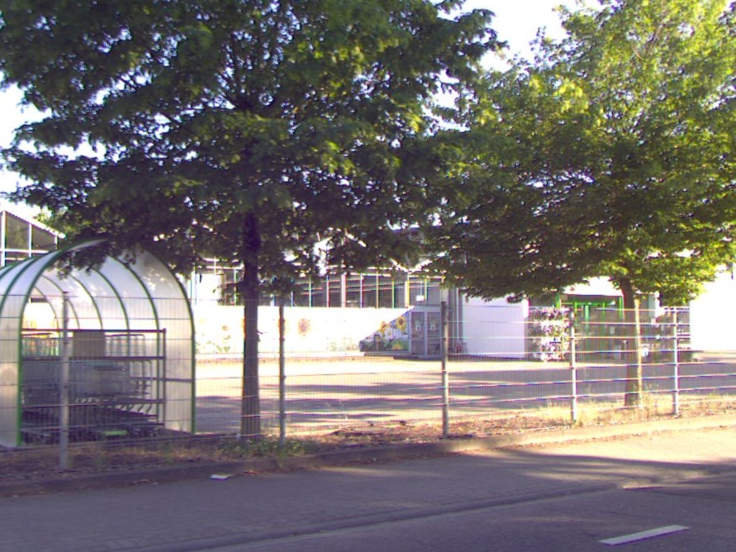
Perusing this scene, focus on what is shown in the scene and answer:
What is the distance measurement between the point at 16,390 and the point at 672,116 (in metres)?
9.95

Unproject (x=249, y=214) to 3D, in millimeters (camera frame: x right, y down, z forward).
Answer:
(-1400, -695, 9514)

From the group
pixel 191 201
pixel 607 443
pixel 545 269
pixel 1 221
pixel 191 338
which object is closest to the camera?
pixel 191 201

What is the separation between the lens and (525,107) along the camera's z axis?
12.2 metres

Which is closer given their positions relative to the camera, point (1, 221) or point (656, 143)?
point (656, 143)

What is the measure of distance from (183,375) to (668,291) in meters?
9.18

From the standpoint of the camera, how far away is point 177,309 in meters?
10.4

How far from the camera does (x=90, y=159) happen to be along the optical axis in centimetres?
859

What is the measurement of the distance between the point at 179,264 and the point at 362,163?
373cm

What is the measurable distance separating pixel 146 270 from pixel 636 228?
26.9 ft

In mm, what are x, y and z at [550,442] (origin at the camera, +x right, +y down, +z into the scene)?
(2254, 2042, 10902)

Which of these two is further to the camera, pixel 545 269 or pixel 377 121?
pixel 545 269

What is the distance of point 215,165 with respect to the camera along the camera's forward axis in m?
8.28

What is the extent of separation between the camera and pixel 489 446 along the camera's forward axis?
10.2 meters

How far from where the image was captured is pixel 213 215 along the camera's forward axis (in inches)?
434

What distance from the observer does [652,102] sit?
13.9 meters

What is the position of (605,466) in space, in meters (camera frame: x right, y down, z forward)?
(2.53, 2.01, 9.49)

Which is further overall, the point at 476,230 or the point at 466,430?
the point at 476,230

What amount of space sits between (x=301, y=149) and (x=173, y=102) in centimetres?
209

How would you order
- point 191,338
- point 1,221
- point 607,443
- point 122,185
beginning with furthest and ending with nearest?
point 1,221 > point 607,443 > point 191,338 > point 122,185

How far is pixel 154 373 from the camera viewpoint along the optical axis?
35.3 feet

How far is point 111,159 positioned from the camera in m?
8.76

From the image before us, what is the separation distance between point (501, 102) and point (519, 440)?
4664 millimetres
